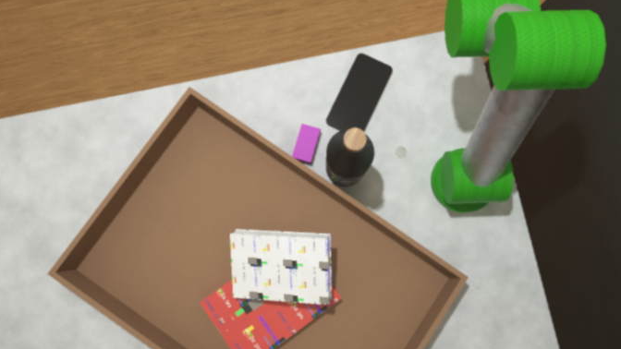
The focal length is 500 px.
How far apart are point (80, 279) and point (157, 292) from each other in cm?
13.3

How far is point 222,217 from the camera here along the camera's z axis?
37.74 inches

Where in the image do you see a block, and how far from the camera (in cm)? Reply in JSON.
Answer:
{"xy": [306, 143], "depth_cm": 94.6}

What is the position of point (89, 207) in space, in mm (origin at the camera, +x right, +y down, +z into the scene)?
(-414, 61, 970)

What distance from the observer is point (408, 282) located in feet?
3.07

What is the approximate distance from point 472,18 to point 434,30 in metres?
1.20

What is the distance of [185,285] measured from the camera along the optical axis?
94.6cm

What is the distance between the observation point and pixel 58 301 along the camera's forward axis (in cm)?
95.2

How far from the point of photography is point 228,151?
0.97 meters

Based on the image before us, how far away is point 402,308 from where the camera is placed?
931mm

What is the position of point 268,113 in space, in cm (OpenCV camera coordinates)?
(-8.1, -12.0, 98.2)

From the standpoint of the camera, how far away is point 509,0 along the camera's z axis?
2.016 feet

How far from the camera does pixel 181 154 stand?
0.97 meters

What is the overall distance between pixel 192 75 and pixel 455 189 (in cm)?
118.3

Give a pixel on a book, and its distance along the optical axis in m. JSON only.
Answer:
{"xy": [281, 266], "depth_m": 0.858}

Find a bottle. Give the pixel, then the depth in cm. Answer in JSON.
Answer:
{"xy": [348, 156], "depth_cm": 72.5}

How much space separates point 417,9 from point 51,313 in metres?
1.44

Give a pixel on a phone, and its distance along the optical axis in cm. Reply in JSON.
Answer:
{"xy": [359, 93], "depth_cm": 97.3}
